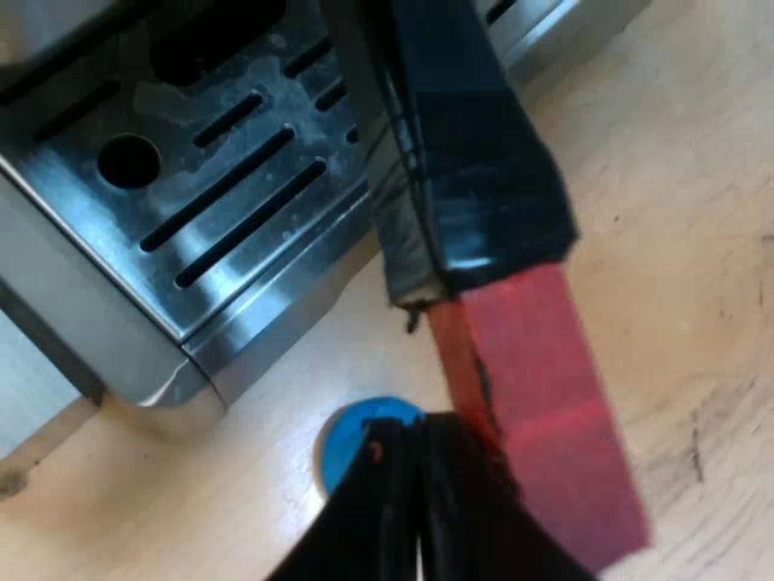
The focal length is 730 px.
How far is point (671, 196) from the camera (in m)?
0.365
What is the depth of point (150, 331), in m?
0.226
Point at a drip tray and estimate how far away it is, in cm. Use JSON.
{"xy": [218, 193], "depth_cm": 24.1}
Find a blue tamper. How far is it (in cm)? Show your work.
Pixel: (345, 438)
Edge pixels: (315, 468), (398, 398)
Size in the image = sqrt((398 - 315)**2 + (468 - 398)**2) = 109 px
Physical size ~ 4.3 cm
Depth = focal length * physical size / size in the image = 730 * 4.3 / 109 = 28.8 cm
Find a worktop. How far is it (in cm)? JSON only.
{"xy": [677, 170], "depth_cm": 37.0}
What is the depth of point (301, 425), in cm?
28.9
